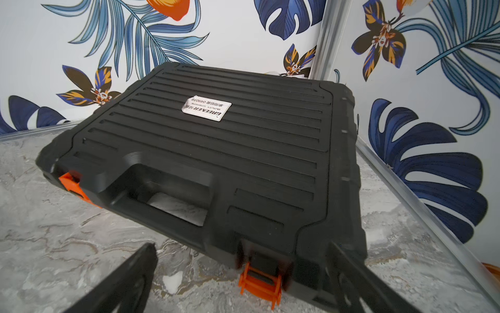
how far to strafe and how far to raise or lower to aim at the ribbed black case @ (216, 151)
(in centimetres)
3.1 cm to the left, 0.1 cm up
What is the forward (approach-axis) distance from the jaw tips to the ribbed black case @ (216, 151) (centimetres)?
11.4 cm
